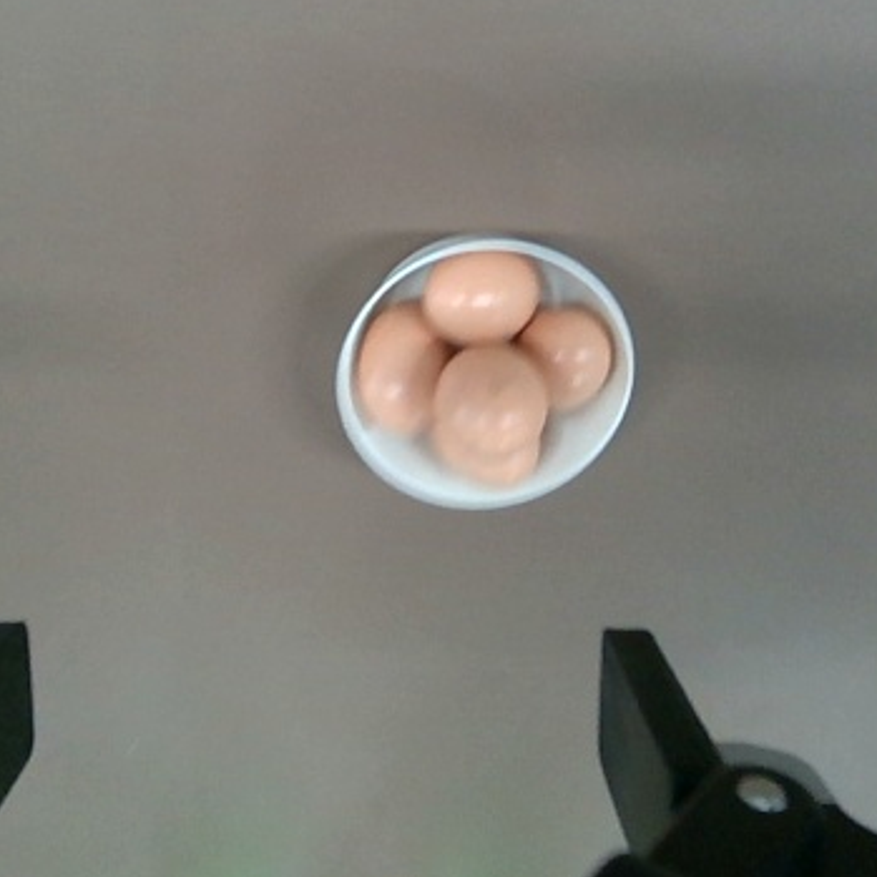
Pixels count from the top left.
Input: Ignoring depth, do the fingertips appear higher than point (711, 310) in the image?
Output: No.
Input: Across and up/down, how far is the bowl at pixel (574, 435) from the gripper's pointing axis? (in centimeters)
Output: Right 9.1cm, then down 2.7cm.
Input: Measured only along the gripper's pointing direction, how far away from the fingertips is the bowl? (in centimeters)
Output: 24.2cm.
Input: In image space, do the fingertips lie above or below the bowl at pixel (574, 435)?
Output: Below.
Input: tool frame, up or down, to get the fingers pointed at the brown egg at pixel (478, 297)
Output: Up.
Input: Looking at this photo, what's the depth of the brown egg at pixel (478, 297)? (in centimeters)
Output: 37.6cm.
